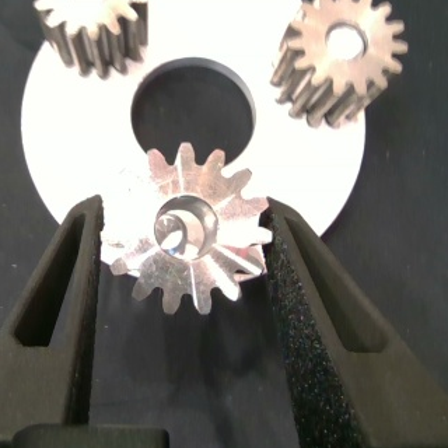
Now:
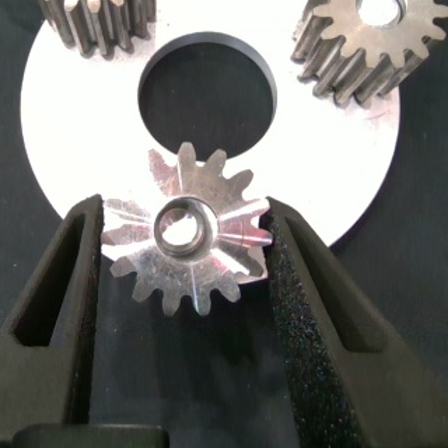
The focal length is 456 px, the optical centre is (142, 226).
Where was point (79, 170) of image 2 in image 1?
[75, 179]
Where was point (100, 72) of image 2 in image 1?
[96, 89]
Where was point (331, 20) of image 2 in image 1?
[303, 52]
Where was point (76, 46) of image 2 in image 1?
[75, 67]
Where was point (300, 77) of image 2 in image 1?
[277, 100]
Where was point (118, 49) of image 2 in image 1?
[113, 70]
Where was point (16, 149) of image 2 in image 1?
[16, 158]
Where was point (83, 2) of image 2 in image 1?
[83, 30]
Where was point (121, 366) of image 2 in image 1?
[111, 359]
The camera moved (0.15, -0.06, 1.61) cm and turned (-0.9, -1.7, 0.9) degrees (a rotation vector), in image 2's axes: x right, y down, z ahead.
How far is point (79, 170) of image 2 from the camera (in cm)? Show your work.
In image 1: (75, 179)
Lens distortion: small
Without the rotation = (75, 179) rotated by (0.9, 1.7, -0.9) degrees = (88, 173)
Disparity in x = 88 - 79 = 9 px, too small to triangulate
Depth ≈ 16.7 cm
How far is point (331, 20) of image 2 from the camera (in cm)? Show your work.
In image 1: (303, 52)
Lens distortion: small
Without the rotation = (303, 52) rotated by (0.9, 1.7, -0.9) degrees = (317, 39)
Disparity in y = 39 - 20 = 19 px
Pixels from centre = 39 - 226 = -187 px
Depth = (focal length · move down - pixels from centre · move ahead) / disparity = (456 · (-0.06) - (-187) · 1.61) / 19 = (-27.36 - (-301.07)) / 19 = 273.71 / 19 = 14.4 cm
